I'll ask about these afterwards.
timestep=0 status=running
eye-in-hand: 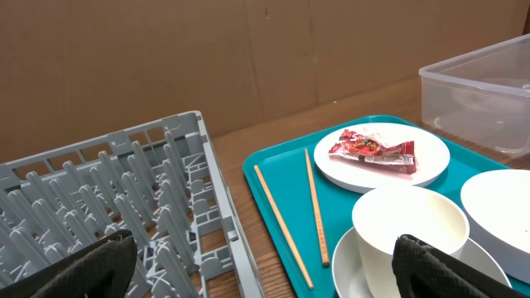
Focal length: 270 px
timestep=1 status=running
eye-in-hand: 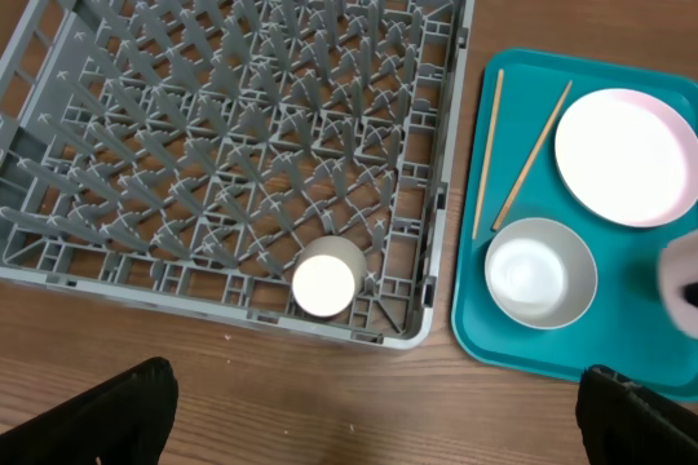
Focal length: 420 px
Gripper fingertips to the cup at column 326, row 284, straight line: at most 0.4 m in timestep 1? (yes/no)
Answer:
Yes
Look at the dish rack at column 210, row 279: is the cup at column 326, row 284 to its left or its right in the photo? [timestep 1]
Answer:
Right
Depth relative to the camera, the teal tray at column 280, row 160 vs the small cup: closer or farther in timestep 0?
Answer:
Farther
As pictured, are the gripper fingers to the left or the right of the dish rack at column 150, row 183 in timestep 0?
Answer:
Right
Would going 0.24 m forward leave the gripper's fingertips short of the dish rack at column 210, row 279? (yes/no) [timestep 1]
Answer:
Yes
